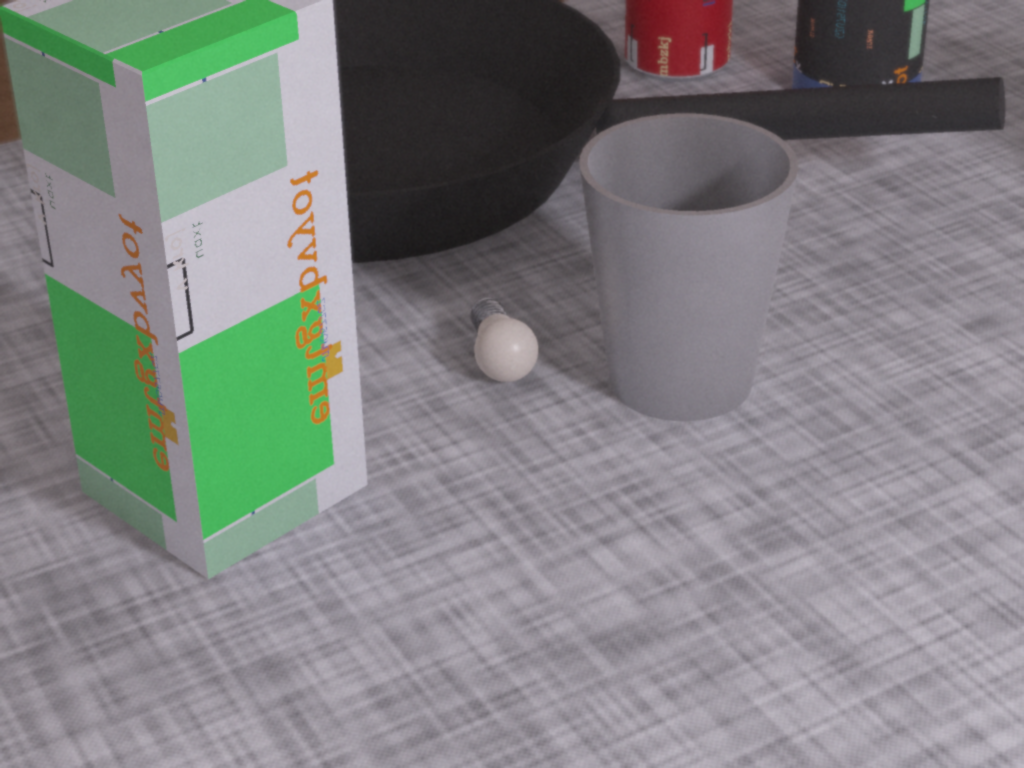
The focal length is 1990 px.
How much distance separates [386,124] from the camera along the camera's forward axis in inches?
37.26

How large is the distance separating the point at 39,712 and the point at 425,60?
47.2cm

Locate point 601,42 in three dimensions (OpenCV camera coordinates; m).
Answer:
(0.042, -0.159, 0.925)

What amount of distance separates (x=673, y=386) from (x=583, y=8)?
15.29 inches

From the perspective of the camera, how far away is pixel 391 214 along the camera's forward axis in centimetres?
81.7

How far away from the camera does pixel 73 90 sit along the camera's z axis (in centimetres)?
60.0

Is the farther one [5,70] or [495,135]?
[5,70]

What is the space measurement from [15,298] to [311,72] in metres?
0.26

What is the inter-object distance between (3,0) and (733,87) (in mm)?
2643

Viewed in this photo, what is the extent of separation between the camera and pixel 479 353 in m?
0.76

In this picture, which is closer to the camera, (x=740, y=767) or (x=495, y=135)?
(x=740, y=767)

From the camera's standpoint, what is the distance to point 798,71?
96.3cm

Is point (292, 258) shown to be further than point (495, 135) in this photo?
No

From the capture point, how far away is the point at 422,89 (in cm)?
97.7

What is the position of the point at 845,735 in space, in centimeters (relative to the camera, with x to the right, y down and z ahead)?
(10.1, 10.7, 60.6)

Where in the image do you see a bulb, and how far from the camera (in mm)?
(502, 342), 754 mm

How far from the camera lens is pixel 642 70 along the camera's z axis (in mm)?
989

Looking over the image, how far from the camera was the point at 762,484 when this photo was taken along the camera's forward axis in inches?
28.05
